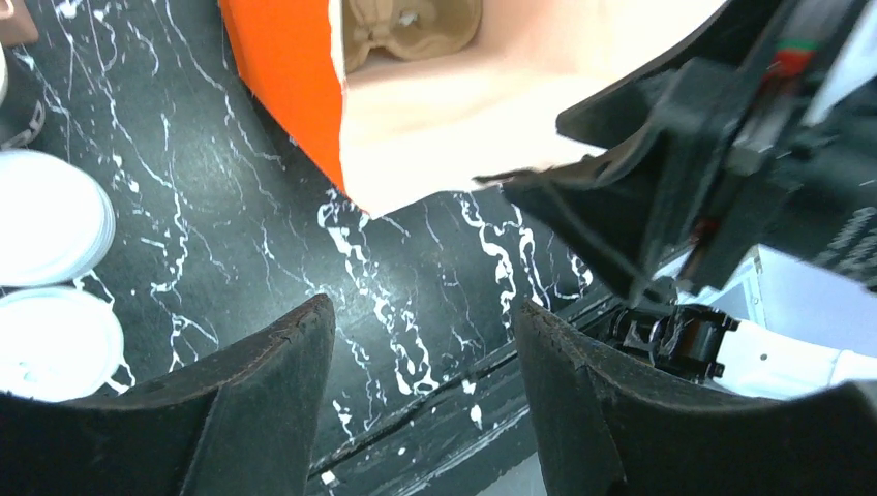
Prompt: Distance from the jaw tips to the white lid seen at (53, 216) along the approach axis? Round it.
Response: Approx. 0.12m.

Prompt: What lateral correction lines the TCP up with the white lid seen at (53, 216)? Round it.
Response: 0.24m to the left, roughly.

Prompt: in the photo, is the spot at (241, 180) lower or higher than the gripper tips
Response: In the photo, the spot at (241, 180) appears higher than the gripper tips.

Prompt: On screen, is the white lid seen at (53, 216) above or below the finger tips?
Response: The white lid seen at (53, 216) appears above the finger tips in the picture.

